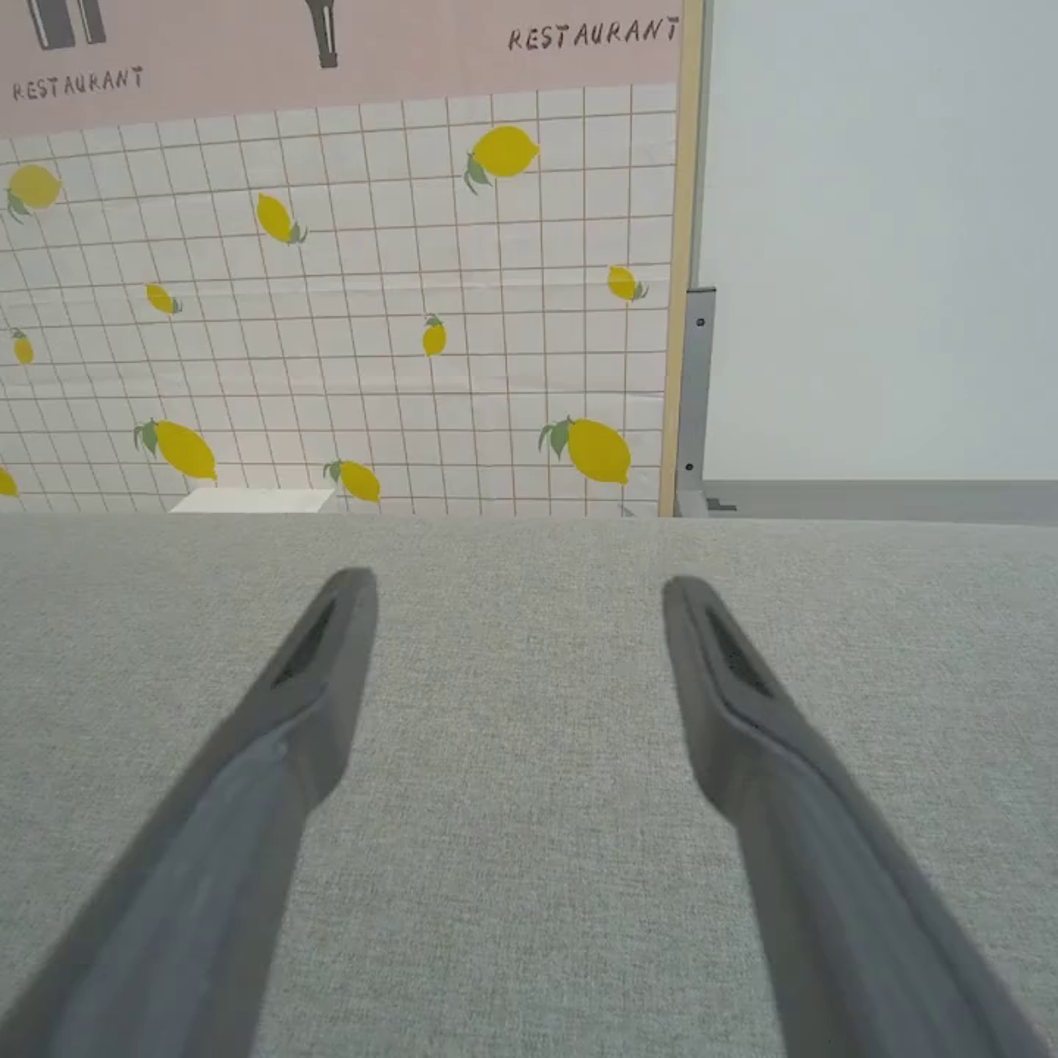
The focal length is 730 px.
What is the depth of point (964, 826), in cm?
23.2
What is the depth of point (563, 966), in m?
0.203
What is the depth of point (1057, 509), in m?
1.042
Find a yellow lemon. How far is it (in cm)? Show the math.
Position in the image: (503, 152)
Edge pixels: (465, 171), (529, 139)
Size in pixels = sqrt((529 - 465)^2 + (171 - 139)^2) = 72 px
Real size: about 7.9 cm
Distance = focal length * real size / size in pixels = 730 * 7.9 / 72 = 80.1 cm
